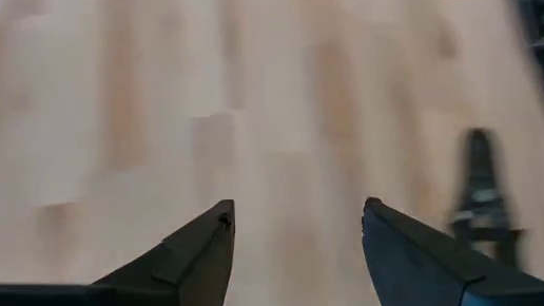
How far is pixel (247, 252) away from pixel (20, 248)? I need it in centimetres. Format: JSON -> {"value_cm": 18.3}
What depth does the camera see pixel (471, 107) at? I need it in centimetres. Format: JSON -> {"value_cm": 26.5}
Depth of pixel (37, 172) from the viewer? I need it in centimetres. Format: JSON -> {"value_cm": 28.2}
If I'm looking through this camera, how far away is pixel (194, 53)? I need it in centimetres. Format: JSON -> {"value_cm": 29.5}
